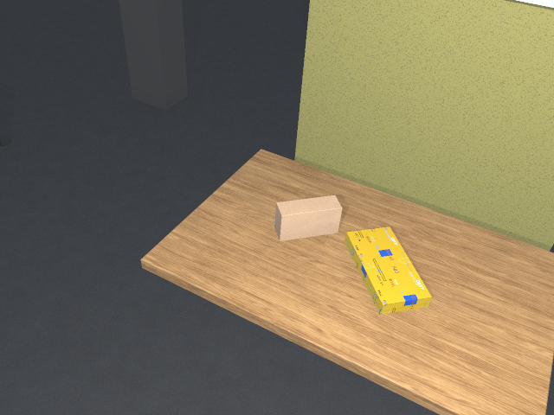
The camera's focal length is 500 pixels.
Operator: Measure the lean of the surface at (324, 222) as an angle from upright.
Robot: 0 deg.
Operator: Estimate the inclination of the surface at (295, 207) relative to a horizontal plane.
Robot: 0 deg.
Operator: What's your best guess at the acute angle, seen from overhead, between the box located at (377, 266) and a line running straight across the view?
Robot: 77 deg.
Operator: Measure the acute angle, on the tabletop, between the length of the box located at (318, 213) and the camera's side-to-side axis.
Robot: 15 deg.
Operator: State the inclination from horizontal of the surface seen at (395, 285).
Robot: 0 deg.
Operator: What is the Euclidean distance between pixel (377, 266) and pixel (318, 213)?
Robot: 175 mm.
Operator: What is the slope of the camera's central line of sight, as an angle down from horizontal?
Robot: 40 deg.
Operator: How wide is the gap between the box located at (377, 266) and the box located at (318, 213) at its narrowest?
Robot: 33 mm.
